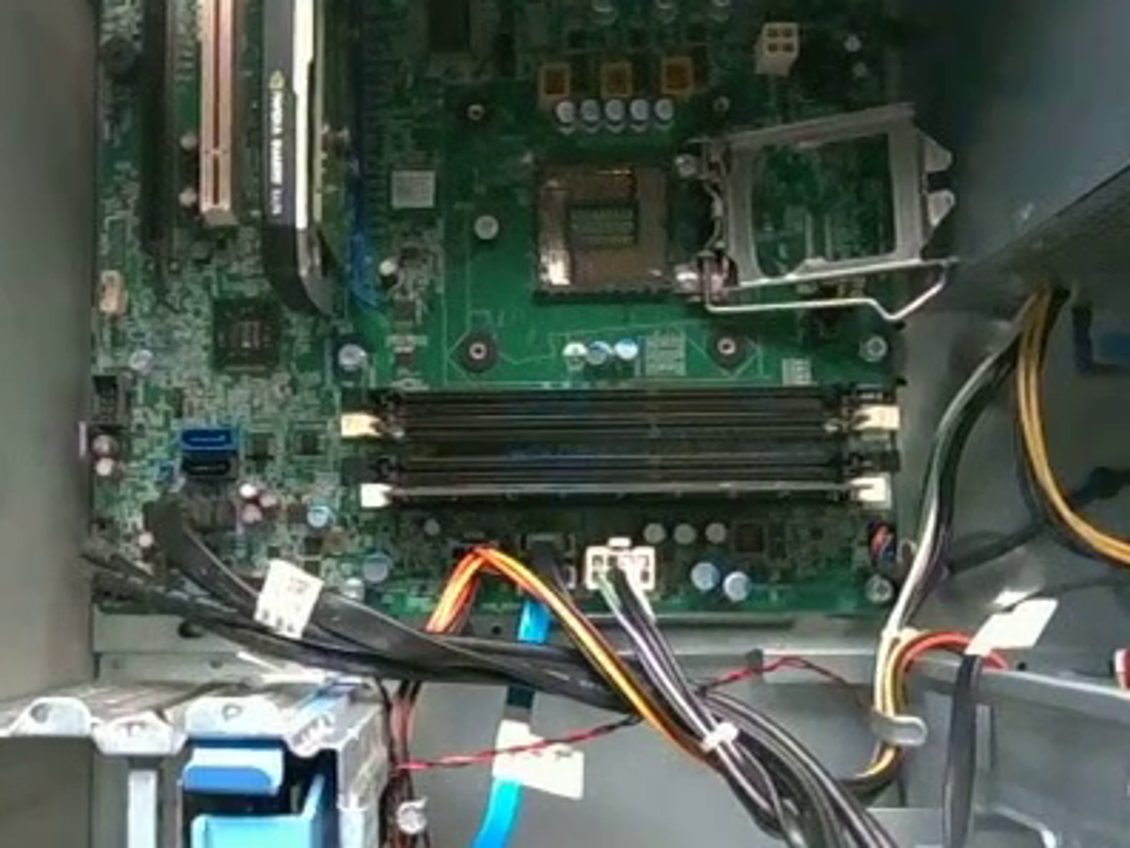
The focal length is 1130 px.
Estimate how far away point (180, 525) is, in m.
0.295
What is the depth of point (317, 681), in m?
0.286
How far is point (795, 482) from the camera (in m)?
0.323
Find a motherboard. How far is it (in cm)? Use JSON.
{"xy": [513, 163], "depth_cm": 34.6}
